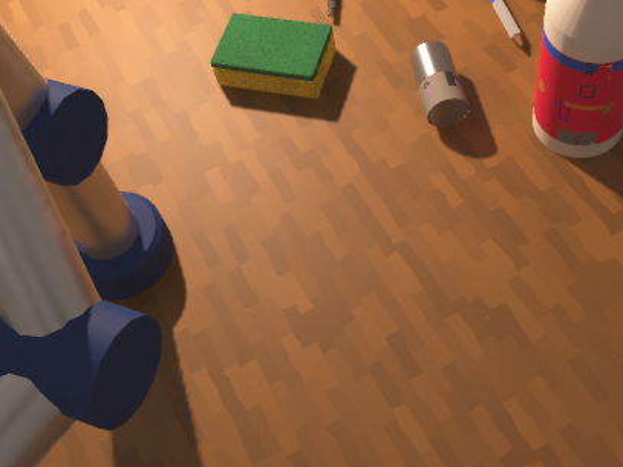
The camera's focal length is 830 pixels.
How far off is the bottle at x=593, y=46 from whoever took this picture? -> roughly 51.6 centimeters
Work out how far the sponge at x=274, y=55 is from the camera's viewpoint. -> roughly 67.5 centimeters
Could you check which is nearer to the camera, the pencil at x=501, y=9 or the spot at pixel x=106, y=253? -> the spot at pixel x=106, y=253
Which lies at the greater depth: the spot at pixel x=167, y=374 or the spot at pixel x=54, y=54? -> the spot at pixel x=54, y=54
